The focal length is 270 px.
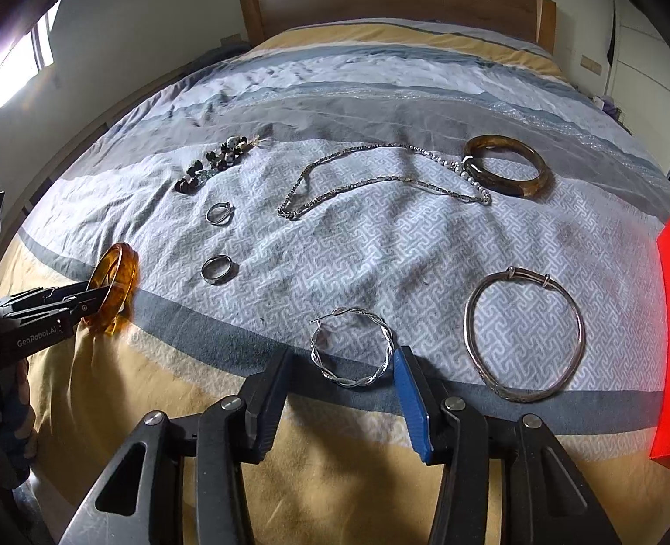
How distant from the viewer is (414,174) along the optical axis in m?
0.180

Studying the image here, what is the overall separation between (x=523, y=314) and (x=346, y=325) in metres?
0.089

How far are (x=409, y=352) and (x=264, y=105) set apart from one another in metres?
0.381

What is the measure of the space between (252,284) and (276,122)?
0.674 ft

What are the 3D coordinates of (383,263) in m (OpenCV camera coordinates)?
(0.025, -0.005, 0.137)

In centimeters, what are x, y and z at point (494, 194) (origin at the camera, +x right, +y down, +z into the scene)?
(11.0, -5.5, 15.8)

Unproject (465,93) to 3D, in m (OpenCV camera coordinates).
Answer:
(0.200, -0.282, 0.314)

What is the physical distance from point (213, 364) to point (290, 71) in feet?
2.151

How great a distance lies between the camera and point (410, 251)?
0.456 ft

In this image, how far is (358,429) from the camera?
0.094m

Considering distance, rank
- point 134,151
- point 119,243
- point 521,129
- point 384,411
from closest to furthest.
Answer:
point 384,411 → point 119,243 → point 521,129 → point 134,151

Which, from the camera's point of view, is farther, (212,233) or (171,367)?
(212,233)

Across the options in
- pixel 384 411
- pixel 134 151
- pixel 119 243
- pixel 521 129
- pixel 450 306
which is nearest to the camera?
pixel 384 411

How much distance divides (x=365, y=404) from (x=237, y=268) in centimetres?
10.2

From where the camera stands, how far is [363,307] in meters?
0.126

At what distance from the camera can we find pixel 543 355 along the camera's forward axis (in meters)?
0.094

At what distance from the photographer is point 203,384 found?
110 millimetres

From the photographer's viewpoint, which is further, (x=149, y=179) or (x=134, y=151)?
(x=134, y=151)

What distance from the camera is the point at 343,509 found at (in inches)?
2.90

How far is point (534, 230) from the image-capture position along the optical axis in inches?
5.27

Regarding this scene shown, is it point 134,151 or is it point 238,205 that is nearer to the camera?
point 238,205

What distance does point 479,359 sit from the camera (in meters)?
0.102

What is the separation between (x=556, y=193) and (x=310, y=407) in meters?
0.222
